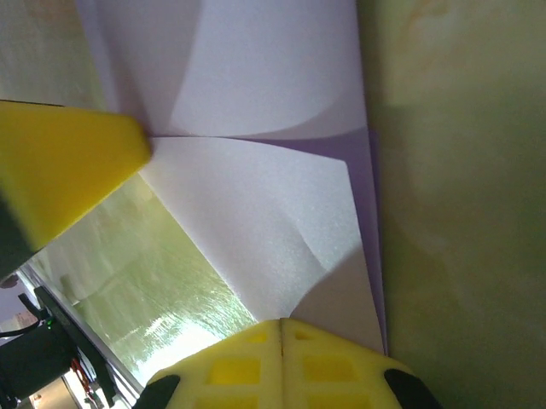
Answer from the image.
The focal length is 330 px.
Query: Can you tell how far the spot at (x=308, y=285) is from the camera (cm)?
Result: Approximately 8.0 centimeters.
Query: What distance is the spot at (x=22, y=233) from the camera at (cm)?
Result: 7.7 centimeters.
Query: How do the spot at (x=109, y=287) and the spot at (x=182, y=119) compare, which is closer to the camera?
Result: Looks like the spot at (x=182, y=119).
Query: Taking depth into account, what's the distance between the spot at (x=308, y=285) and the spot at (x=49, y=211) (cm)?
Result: It's about 6.5 centimeters.
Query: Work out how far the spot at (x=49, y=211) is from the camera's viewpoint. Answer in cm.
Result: Roughly 7.9 centimeters.
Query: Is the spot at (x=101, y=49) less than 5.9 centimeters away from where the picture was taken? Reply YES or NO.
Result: NO
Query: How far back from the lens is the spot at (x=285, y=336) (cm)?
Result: It's roughly 7.9 centimeters from the lens.
